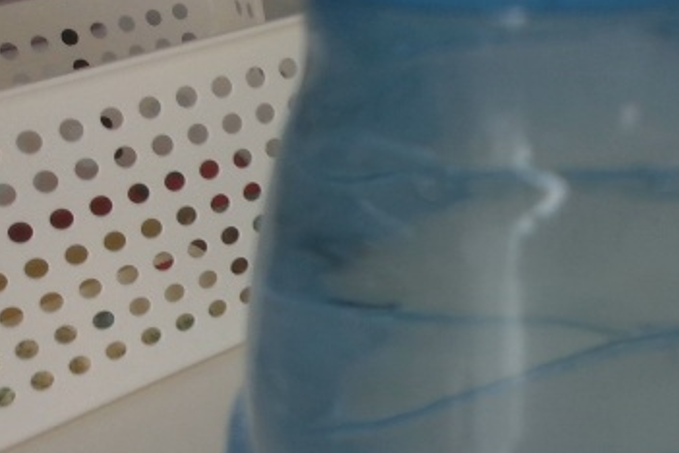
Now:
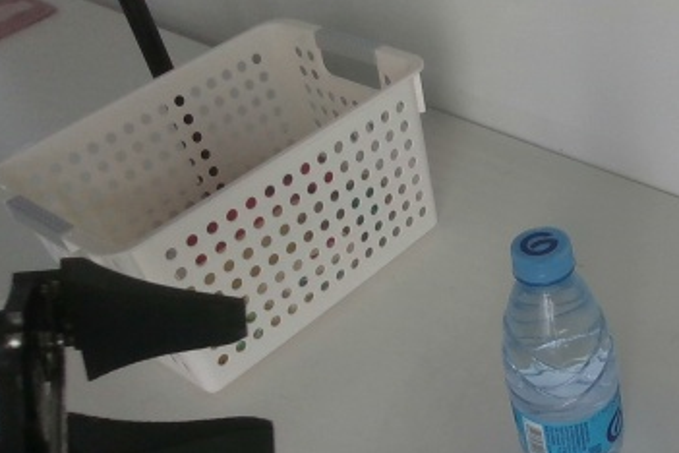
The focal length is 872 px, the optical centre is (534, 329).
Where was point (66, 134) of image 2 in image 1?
out of view
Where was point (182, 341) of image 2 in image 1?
moved
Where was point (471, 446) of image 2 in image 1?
out of view
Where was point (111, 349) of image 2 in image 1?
moved
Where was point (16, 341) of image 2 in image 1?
moved
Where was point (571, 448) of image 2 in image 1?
out of view
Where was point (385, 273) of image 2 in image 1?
hidden
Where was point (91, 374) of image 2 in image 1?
moved
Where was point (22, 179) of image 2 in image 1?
out of view
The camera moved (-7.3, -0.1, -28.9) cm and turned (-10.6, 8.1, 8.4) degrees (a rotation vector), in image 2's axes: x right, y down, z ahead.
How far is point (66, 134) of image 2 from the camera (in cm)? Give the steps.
In image 1: out of view, so can't triangulate
Estimated depth ≈ 62.7 cm
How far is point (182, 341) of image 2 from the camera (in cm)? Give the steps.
In image 1: it moved, so can't triangulate
Estimated depth ≈ 38.0 cm
